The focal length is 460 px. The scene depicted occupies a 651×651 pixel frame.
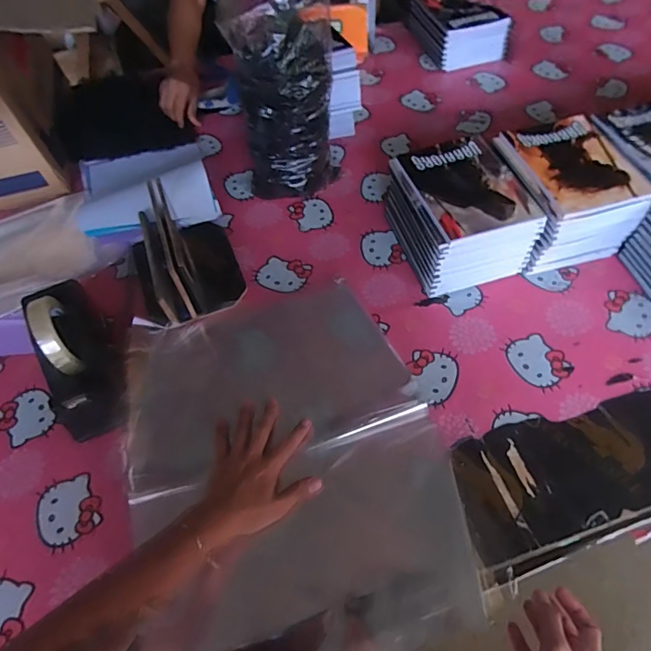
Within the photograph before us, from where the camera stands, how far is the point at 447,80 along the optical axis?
3.550 feet

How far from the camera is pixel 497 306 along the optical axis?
703mm

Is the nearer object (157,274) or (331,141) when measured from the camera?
(157,274)

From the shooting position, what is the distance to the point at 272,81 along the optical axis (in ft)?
2.25

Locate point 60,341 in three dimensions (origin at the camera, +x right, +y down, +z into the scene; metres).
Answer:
(-0.335, 0.020, 0.587)

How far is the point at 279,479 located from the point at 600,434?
1.369 feet

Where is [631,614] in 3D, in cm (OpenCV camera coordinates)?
(83.7, 79.0, 120.2)

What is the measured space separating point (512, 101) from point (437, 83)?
178 mm

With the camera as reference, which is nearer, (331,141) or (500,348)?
(500,348)

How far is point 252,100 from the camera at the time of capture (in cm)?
73.9

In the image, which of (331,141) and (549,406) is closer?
(549,406)

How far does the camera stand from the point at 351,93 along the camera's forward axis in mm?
910

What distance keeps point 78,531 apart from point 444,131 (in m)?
0.96

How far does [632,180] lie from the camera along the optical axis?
0.67 m

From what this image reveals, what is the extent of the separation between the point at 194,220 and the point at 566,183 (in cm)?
61.5

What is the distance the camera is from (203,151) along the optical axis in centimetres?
97.5

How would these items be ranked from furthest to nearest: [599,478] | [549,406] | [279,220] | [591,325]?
[279,220], [591,325], [549,406], [599,478]

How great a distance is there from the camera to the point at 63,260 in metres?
0.82

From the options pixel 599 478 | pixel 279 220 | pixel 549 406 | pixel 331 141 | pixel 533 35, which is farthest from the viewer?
pixel 533 35

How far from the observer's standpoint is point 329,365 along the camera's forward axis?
66.2cm

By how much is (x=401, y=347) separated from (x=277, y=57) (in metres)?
0.44

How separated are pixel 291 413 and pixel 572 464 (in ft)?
1.20

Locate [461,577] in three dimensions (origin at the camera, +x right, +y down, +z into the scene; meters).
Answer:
(0.149, 0.276, 0.488)
